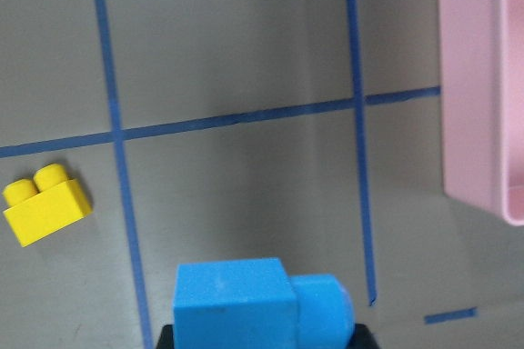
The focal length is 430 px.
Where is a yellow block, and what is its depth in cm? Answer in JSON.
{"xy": [37, 213], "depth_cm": 39.2}
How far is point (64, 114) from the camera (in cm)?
40.1
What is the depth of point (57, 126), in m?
0.40
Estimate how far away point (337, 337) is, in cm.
14.3
